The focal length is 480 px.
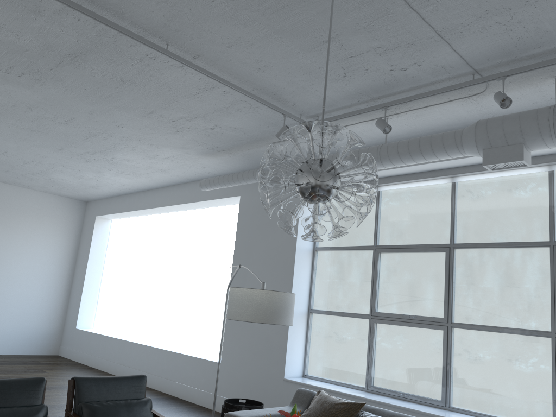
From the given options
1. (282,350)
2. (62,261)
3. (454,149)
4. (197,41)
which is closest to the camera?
(197,41)

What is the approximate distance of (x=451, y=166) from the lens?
4.86 meters

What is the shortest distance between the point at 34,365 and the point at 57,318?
1686 mm

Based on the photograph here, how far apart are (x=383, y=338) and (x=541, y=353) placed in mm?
6518

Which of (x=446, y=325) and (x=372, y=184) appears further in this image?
(x=446, y=325)

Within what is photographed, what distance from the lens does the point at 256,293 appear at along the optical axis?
2940 mm

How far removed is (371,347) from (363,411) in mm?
1453

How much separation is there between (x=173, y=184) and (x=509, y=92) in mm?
5570

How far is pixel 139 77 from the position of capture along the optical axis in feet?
13.9

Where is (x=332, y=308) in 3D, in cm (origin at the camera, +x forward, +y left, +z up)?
(1533, -172, -317)

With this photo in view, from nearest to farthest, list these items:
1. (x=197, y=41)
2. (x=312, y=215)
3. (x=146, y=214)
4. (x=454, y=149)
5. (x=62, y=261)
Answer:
(x=312, y=215) < (x=197, y=41) < (x=454, y=149) < (x=146, y=214) < (x=62, y=261)

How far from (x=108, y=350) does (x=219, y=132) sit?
512cm

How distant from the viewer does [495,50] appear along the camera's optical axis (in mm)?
3289

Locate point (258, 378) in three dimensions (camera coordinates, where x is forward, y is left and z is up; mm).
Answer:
(5832, 240, -2055)

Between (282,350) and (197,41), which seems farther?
(282,350)

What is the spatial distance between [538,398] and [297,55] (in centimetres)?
1859

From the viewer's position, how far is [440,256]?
1847cm

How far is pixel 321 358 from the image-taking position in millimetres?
14543

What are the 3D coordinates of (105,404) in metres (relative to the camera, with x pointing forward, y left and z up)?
(3.66, 1.31, -1.49)

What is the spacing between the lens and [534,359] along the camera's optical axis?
1740 centimetres

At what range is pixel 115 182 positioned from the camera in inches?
329

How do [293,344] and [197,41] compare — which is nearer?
[197,41]

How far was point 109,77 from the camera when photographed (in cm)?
430
